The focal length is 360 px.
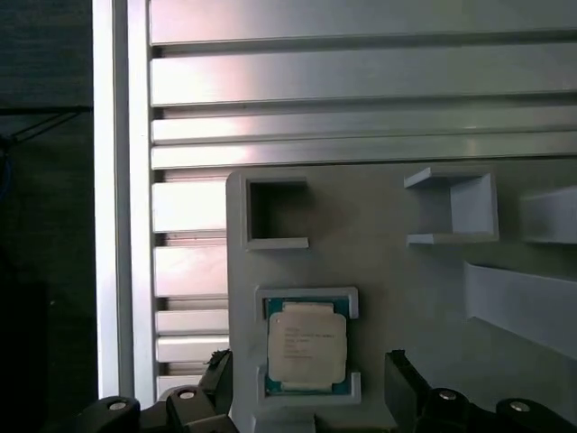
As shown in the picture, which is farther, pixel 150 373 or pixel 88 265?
pixel 88 265

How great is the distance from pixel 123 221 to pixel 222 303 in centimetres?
8.1

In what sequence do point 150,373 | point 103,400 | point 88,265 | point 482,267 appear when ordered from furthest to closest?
point 88,265 > point 150,373 > point 482,267 > point 103,400

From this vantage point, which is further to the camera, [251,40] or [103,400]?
[251,40]

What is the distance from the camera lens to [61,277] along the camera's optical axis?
1.061 metres

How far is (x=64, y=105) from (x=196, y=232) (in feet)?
3.748

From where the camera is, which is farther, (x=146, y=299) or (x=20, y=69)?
(x=20, y=69)

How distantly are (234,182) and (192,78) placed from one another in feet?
0.242

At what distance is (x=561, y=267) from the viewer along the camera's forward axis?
0.697ft

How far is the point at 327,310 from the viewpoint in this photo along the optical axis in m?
0.198

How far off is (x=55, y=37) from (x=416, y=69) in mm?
1296

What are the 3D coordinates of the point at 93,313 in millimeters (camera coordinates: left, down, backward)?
(574, 277, -1054)

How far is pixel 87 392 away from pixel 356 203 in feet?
3.825

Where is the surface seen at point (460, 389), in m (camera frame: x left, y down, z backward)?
(-0.103, 0.100, -0.210)

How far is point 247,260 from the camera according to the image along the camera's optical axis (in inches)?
8.44

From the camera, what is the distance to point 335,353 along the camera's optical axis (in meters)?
0.196

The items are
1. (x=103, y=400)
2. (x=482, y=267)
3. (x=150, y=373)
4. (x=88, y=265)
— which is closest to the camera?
(x=103, y=400)

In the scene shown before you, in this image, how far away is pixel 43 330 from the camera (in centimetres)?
104.8

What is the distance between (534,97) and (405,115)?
8.2cm

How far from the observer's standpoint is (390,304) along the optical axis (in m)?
0.212

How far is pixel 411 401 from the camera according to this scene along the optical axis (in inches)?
4.63

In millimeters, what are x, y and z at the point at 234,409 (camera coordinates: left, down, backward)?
(31, 112, -211)

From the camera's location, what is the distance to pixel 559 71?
0.221m
